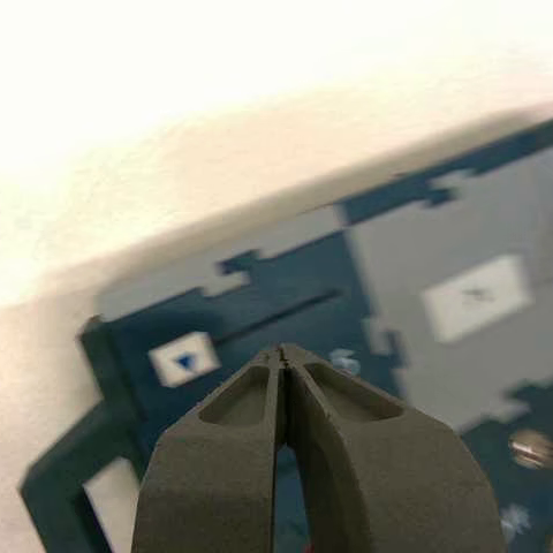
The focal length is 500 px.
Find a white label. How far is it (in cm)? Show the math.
Pixel: (475, 298)
Opposite edges: (465, 271), (489, 323)
Size in the image = √((489 − 465)² + (323 − 271)²) = 57 px
Physical size ≈ 2.6 cm
Distance = focal length × physical size / size in the image = 500 × 2.6 / 57 = 22.8 cm
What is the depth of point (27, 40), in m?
0.249
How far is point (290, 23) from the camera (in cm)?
28.4
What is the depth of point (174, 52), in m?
0.268
